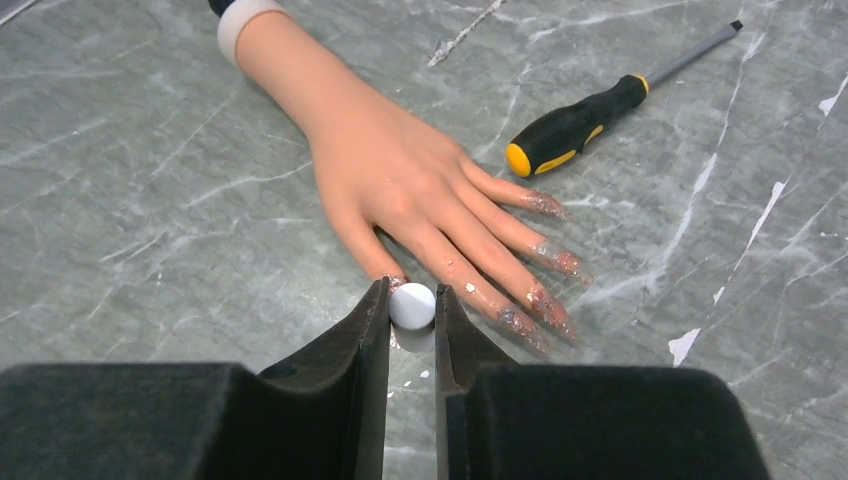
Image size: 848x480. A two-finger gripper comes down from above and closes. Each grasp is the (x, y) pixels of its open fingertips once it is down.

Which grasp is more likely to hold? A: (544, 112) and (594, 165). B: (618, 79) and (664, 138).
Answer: A

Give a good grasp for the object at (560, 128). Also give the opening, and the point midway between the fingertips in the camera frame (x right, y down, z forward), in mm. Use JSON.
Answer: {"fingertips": [[554, 106], [603, 163]], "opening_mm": 49, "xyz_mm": [90, -64, 268]}

